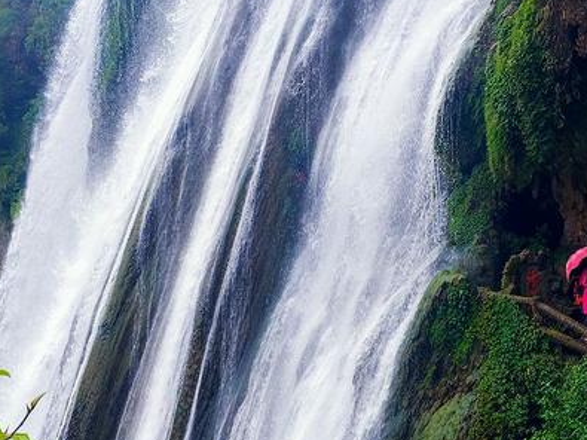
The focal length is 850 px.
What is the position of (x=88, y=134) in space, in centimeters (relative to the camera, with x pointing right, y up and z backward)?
(-560, 233, -2390)

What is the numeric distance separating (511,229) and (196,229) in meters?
5.46

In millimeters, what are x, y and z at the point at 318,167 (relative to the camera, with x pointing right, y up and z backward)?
(374, 772, -12536)

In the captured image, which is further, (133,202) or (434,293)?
(133,202)

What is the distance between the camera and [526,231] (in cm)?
1107

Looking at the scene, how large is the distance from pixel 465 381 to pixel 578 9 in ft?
14.1

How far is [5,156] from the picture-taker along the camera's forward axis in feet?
92.6

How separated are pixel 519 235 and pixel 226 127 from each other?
20.0 ft

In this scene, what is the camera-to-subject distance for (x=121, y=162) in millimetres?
21108

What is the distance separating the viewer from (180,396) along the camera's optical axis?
12.1 m

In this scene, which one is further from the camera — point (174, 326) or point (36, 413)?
point (36, 413)

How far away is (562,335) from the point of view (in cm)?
874

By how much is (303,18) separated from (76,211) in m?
10.1

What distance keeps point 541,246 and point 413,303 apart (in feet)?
6.41

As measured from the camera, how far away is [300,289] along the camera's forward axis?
11.8 m

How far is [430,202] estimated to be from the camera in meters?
11.0

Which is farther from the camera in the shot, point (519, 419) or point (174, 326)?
point (174, 326)

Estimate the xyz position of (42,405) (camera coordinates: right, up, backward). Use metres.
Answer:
(-4.77, -3.53, -16.53)

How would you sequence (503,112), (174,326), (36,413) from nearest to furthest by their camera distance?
(503,112) → (174,326) → (36,413)

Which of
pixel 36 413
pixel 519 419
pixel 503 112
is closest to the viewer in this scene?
pixel 519 419

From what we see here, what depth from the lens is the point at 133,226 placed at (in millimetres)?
15516

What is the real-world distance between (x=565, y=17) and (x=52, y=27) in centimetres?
2236

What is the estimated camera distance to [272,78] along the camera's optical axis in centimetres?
1417
